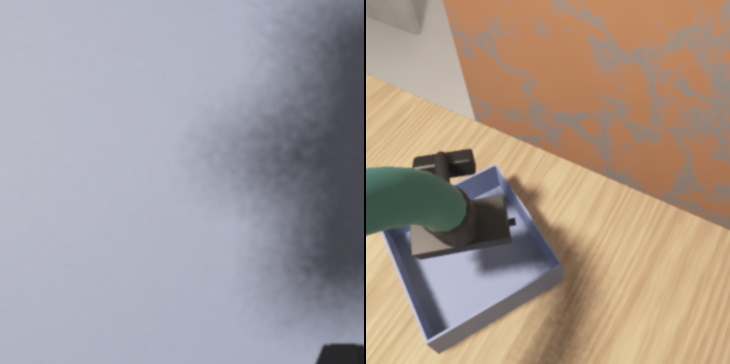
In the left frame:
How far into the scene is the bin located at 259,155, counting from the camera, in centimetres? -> Maybe 15 cm.
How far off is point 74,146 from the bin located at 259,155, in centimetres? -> The distance is about 3 cm.
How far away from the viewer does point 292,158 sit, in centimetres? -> Looks like 15 cm.
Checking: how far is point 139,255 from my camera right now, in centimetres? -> Point 139,255 sits about 16 cm away.
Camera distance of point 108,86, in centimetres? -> The depth is 15 cm.
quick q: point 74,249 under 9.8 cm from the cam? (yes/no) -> no
